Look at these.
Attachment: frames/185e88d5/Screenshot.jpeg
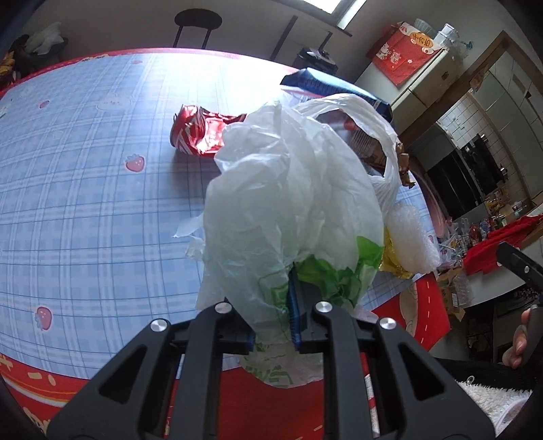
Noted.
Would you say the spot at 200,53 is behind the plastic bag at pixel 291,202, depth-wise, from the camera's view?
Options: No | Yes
Yes
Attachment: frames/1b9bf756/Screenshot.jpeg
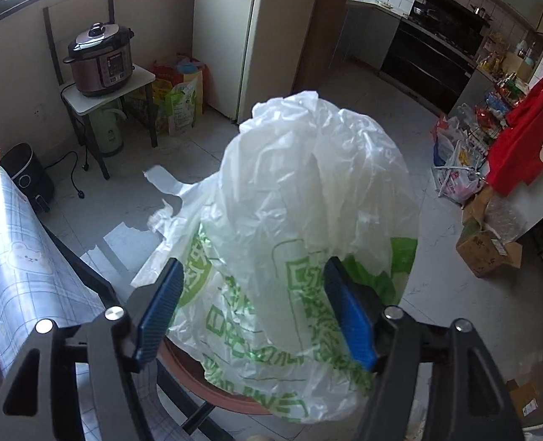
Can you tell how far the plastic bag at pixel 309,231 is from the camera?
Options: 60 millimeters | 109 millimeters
109 millimeters
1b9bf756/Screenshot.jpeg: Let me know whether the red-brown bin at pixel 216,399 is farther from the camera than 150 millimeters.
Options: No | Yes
Yes
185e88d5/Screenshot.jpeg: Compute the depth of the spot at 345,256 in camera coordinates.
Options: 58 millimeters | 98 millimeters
98 millimeters
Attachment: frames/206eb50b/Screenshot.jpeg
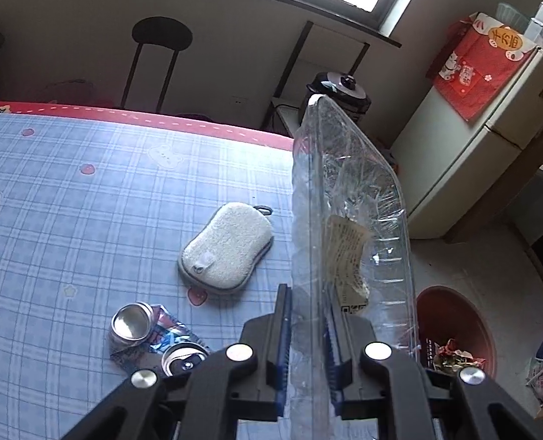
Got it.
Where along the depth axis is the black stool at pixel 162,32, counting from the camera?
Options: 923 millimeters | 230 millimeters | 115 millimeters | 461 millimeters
923 millimeters
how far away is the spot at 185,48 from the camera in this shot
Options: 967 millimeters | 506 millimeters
967 millimeters
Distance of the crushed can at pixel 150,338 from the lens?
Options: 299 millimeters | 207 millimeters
299 millimeters
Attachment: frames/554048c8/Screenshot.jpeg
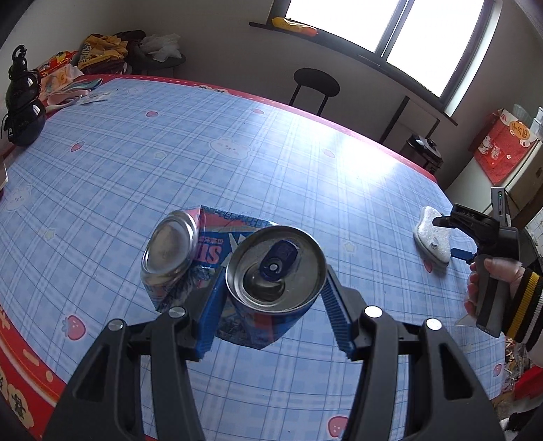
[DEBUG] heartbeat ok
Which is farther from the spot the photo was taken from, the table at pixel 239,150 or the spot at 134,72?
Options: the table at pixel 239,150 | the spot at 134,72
the spot at 134,72
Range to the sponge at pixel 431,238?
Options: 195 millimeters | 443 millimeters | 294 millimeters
294 millimeters
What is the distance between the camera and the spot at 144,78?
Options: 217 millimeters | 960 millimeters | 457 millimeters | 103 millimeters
457 millimeters
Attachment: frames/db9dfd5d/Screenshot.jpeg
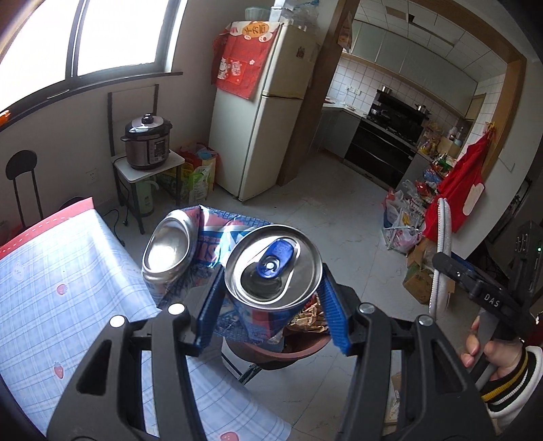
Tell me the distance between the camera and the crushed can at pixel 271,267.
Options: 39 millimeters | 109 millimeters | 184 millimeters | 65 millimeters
109 millimeters
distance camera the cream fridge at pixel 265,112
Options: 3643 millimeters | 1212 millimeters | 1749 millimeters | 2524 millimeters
1212 millimeters
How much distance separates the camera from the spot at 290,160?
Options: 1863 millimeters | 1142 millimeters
1863 millimeters
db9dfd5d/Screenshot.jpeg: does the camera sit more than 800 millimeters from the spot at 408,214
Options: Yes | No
Yes
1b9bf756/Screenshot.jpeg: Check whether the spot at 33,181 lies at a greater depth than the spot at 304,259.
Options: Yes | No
Yes
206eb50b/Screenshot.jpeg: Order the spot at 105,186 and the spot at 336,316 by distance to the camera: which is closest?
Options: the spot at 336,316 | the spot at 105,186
the spot at 336,316
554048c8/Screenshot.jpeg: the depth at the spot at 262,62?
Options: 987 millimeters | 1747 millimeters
987 millimeters
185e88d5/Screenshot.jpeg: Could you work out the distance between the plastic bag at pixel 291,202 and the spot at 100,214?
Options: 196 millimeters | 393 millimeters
196 millimeters
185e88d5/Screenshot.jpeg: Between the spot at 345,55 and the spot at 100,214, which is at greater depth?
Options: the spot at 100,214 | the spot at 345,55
the spot at 345,55
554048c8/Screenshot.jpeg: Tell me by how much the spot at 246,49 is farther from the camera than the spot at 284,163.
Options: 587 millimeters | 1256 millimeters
587 millimeters
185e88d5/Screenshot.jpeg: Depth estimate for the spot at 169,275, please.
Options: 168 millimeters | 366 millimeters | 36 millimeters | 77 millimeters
168 millimeters
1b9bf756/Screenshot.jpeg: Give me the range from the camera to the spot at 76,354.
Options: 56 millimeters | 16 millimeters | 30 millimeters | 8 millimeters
56 millimeters
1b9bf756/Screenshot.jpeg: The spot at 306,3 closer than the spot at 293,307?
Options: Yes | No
No
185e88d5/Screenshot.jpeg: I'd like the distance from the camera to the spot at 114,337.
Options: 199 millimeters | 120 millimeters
120 millimeters
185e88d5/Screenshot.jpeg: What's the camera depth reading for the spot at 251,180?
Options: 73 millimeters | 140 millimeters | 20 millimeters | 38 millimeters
73 millimeters
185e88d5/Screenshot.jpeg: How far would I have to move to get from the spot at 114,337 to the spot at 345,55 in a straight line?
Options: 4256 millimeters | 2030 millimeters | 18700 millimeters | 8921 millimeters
2030 millimeters
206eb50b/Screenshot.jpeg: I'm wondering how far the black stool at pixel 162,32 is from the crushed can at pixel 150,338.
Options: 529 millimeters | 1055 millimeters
1055 millimeters
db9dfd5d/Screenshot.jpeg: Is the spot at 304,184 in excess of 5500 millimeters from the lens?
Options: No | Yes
No
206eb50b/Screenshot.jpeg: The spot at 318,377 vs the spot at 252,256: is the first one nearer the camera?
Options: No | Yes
Yes
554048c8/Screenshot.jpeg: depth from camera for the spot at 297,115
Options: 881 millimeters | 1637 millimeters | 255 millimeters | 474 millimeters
474 millimeters
